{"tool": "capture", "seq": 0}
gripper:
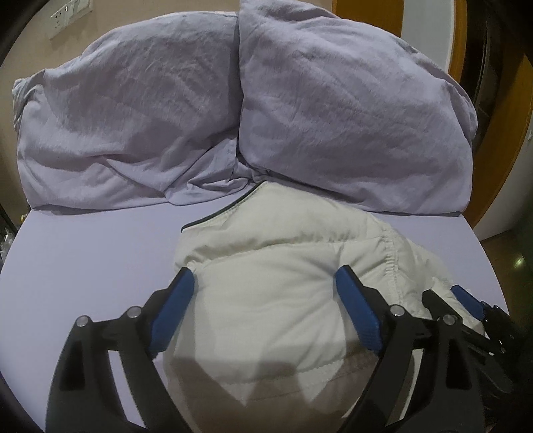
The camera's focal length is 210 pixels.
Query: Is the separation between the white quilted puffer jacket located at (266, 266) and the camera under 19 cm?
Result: Yes
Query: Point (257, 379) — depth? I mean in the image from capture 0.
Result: I'd say 7.7 cm.
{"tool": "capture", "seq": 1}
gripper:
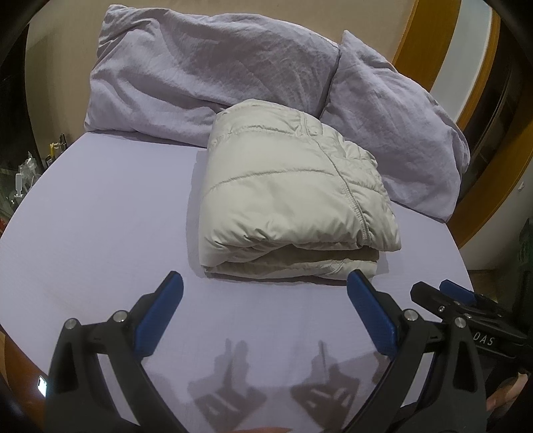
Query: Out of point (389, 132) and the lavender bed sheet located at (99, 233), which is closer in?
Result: The lavender bed sheet located at (99, 233) is the nearer one.
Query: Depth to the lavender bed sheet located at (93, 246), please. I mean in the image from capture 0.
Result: I'd say 21.6 cm.
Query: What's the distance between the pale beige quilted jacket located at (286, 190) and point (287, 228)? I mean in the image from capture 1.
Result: Just about 4.3 cm.
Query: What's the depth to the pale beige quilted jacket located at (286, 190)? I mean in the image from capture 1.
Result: Close to 21.3 cm.
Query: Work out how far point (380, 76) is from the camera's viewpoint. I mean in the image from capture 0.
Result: 20.1 cm.
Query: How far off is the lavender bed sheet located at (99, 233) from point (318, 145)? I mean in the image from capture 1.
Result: It's about 34.2 cm.
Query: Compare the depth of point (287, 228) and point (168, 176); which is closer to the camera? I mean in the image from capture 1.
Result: Point (287, 228) sits closer.
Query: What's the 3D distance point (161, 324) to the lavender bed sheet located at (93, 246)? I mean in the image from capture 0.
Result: Roughly 25.4 cm in a straight line.
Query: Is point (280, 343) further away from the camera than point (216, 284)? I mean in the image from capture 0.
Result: No
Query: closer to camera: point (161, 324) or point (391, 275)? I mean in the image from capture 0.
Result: It's point (161, 324).
